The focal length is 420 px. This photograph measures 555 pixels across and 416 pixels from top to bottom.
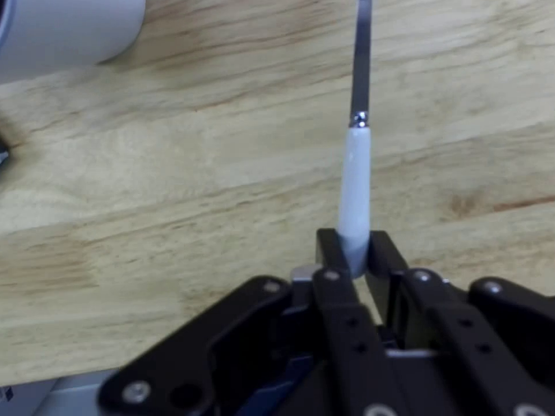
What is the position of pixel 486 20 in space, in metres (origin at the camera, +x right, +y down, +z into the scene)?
(0.111, -0.100, 0.226)

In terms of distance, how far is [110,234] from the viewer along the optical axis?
28.2cm

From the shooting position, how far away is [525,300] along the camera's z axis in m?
0.11

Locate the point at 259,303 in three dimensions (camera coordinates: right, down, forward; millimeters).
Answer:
(-5, 25, 113)

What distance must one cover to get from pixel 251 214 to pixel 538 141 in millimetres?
176

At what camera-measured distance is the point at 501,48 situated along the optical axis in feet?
0.76

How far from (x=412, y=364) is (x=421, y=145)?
183 millimetres

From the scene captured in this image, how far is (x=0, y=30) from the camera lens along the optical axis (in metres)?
0.12

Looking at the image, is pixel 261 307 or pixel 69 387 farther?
pixel 69 387

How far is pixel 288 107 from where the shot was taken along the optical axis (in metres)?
0.25

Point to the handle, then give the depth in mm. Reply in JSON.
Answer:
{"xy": [355, 184], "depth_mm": 160}

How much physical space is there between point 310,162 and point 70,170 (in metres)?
0.15

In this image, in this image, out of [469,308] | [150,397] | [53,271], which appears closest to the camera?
[150,397]

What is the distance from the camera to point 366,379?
78 mm

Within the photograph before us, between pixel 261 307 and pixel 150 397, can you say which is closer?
pixel 150 397

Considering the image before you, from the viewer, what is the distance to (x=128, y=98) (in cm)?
24.8

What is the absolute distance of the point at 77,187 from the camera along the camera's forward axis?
27.0 cm

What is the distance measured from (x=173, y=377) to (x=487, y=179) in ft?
0.76
